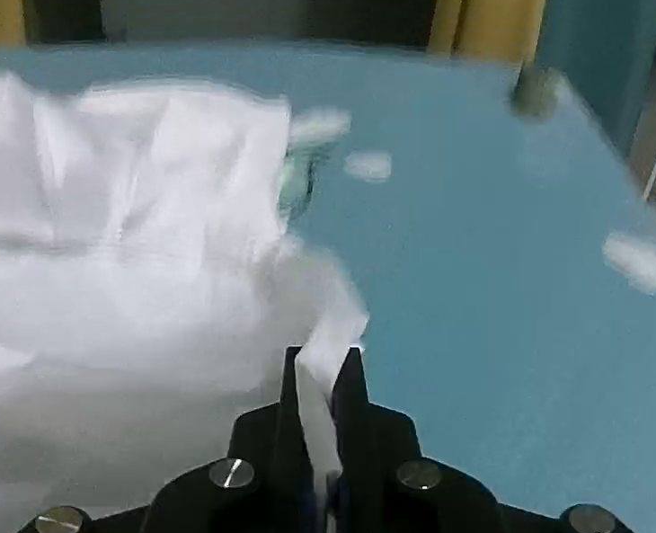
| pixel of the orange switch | not in the image |
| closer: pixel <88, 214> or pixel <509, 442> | pixel <509, 442> |
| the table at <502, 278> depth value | 0.264 m |
